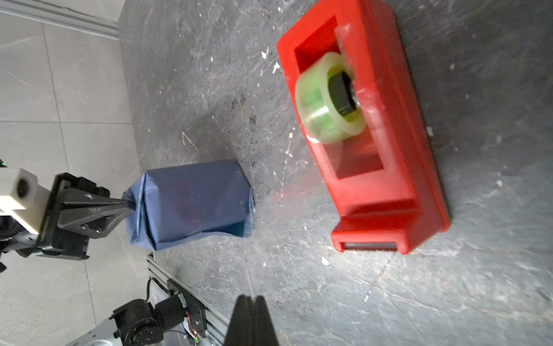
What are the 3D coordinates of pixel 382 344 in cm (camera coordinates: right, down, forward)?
(9.7, 14.8, 20.7)

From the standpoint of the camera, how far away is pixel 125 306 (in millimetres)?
429

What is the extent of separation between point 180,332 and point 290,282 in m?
0.455

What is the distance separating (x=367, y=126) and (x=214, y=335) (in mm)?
483

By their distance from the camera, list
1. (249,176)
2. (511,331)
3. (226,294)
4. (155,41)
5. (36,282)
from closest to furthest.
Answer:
(511,331), (249,176), (226,294), (155,41), (36,282)

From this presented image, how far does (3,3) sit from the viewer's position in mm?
501

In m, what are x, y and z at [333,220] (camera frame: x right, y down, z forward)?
(0.055, 0.045, 0.226)

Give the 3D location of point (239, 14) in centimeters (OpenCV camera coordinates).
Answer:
(-4.8, -18.7, 27.9)

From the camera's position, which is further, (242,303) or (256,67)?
(256,67)

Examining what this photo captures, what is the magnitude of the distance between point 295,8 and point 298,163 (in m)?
0.144

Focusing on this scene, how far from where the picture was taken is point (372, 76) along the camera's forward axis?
128 mm

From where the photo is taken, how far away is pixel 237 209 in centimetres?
28.4

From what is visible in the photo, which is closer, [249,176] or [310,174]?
[310,174]

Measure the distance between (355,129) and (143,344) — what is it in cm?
53.7

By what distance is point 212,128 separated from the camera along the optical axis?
34.9 cm

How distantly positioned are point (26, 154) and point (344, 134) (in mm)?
813

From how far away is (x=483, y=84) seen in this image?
14.9 cm

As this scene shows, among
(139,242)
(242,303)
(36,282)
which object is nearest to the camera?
(242,303)

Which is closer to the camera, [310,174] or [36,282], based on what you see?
[310,174]

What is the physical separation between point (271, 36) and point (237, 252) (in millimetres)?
284

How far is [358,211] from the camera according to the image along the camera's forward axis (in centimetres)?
15.9

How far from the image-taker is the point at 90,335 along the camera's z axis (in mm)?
372

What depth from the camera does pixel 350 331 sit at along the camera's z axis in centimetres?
22.7
